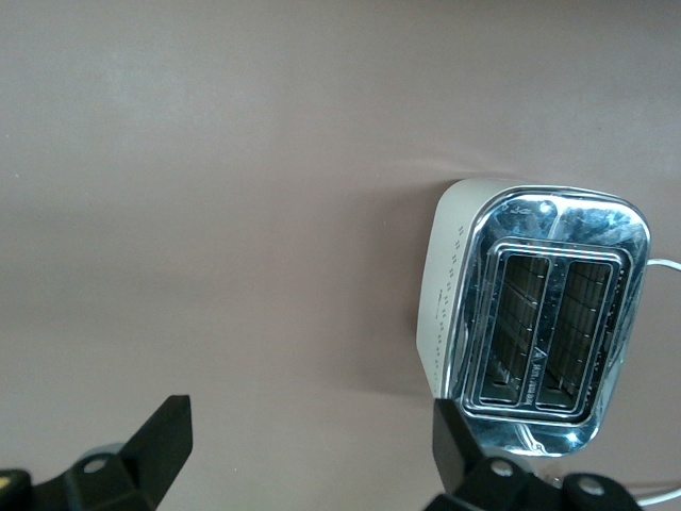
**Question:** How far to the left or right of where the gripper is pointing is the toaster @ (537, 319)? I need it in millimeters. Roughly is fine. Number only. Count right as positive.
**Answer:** 181

